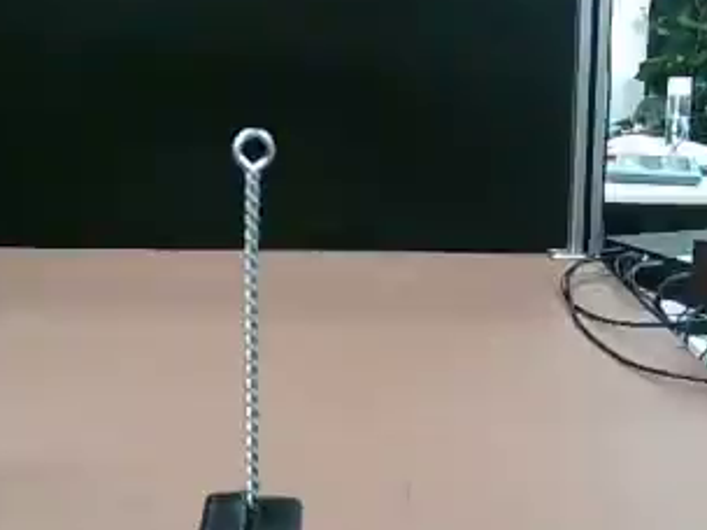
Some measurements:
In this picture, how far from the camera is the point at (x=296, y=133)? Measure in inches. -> 51.7 in
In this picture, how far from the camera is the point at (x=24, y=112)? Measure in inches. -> 51.7 in
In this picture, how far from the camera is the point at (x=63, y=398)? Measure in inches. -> 30.7 in
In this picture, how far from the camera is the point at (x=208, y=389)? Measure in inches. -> 31.6 in
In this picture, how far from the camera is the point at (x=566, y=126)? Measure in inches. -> 51.5 in
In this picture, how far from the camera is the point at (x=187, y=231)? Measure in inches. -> 53.1 in
